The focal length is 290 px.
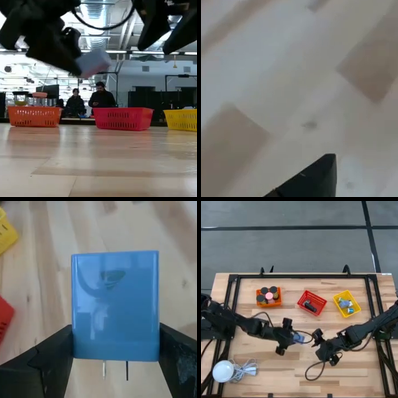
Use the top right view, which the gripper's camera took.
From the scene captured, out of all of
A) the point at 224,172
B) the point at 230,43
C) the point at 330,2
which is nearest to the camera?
the point at 224,172

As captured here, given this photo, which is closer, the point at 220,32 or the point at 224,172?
the point at 224,172

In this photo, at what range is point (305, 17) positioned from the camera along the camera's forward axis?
245mm

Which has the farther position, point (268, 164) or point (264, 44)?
point (264, 44)

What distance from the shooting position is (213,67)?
22.2cm

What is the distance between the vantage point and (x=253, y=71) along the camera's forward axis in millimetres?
227

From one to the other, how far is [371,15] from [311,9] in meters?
0.055

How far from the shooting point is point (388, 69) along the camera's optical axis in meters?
0.250

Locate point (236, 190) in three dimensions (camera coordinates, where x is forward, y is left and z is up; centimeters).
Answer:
(20.5, 4.2, -6.2)

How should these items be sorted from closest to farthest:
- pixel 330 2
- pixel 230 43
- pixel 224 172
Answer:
pixel 224 172 → pixel 230 43 → pixel 330 2

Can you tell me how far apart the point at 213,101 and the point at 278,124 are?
1.82 inches

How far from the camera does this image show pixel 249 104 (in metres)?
0.220

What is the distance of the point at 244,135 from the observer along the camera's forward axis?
215 mm

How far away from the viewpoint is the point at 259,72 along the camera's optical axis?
0.227 meters

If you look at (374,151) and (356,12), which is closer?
(374,151)

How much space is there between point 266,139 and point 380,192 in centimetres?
9.9

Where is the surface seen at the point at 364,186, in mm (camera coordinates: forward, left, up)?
(221, -51, -70)

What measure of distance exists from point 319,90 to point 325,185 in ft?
0.499

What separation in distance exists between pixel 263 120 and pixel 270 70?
38mm

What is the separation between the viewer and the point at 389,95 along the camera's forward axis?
24.4 cm

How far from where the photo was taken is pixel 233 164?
20.9cm

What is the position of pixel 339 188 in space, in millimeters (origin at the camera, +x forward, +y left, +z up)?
(217, -30, -69)

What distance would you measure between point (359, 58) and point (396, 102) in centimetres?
5.1
